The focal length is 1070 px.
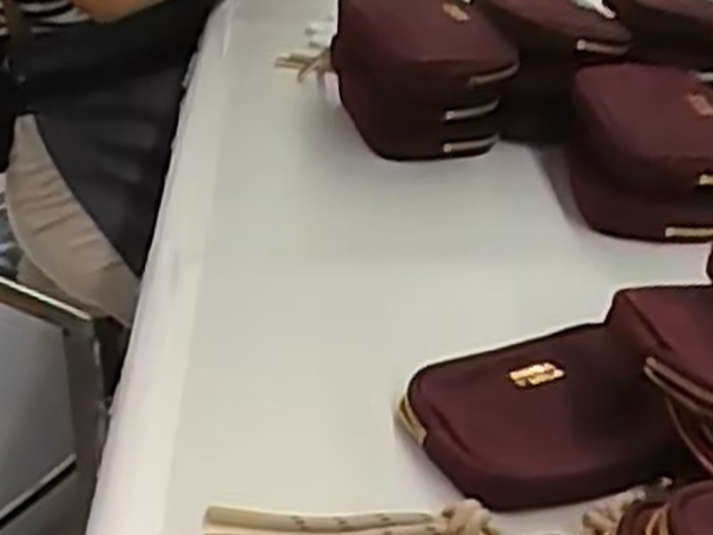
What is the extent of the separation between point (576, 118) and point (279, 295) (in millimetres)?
234

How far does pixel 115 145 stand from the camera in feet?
3.118

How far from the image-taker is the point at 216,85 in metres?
0.782

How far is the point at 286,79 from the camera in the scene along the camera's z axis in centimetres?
78.6

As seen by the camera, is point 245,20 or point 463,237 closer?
point 463,237

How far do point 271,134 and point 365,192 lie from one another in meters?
0.117

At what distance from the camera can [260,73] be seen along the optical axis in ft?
2.599

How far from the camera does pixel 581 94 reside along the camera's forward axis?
0.667 metres

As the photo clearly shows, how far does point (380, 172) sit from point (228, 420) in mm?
183

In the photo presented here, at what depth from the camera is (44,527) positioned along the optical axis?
4.372 feet

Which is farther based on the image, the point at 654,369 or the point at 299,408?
the point at 299,408

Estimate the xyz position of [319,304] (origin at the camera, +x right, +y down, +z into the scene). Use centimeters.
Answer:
(-1.9, 2.0, 55.8)

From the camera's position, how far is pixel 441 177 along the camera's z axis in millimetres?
668

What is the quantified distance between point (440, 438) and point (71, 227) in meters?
0.637

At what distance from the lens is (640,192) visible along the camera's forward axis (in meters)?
0.599

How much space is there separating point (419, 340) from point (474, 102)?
174mm

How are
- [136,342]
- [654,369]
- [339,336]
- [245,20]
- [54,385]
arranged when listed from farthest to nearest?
[54,385] → [245,20] → [339,336] → [136,342] → [654,369]

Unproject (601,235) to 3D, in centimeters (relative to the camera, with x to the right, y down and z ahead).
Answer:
(13.5, -1.7, 60.0)

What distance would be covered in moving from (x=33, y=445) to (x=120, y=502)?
125.0 centimetres

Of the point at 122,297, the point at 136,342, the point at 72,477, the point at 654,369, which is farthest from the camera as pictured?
the point at 72,477

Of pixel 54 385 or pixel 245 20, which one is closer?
pixel 245 20

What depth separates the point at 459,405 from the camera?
45.1 cm

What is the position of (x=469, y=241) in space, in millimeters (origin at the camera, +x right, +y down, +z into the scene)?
(62, -14, 601)
